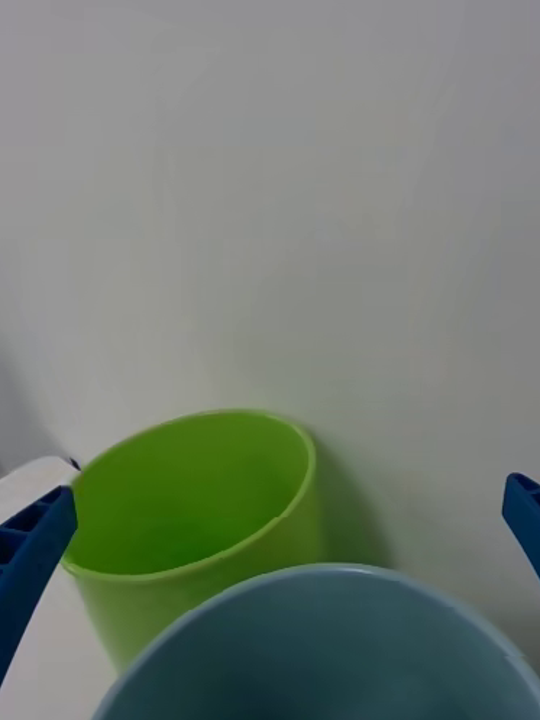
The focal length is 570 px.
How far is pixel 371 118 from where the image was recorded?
24.0cm

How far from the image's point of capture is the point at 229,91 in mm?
294

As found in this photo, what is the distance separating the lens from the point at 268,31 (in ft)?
0.848

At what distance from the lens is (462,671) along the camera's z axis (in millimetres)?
227

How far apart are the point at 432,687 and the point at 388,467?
11.9 cm

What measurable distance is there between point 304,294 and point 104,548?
21.7cm

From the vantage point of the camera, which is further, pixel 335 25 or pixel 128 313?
pixel 128 313

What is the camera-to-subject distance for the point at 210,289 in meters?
0.390

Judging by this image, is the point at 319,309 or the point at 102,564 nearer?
the point at 319,309

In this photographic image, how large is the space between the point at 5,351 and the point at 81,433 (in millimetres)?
192

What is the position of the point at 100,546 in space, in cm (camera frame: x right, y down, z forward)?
(-11.1, 12.3, 38.2)

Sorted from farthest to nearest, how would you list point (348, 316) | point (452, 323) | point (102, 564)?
point (102, 564) → point (348, 316) → point (452, 323)

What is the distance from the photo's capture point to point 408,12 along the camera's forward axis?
0.208 m

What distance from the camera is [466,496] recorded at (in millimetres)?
300

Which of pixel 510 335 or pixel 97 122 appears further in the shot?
pixel 97 122

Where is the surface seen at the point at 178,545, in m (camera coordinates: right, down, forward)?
(-0.069, 0.140, 0.440)

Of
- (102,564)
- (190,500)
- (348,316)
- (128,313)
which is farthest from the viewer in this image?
(128,313)

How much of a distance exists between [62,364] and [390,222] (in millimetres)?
528

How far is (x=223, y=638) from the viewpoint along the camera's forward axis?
10.10 inches

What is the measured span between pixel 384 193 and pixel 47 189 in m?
0.370

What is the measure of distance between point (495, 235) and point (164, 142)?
0.732 feet

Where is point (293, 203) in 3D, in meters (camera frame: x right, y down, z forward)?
(0.012, -0.083, 0.297)

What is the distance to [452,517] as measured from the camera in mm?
316
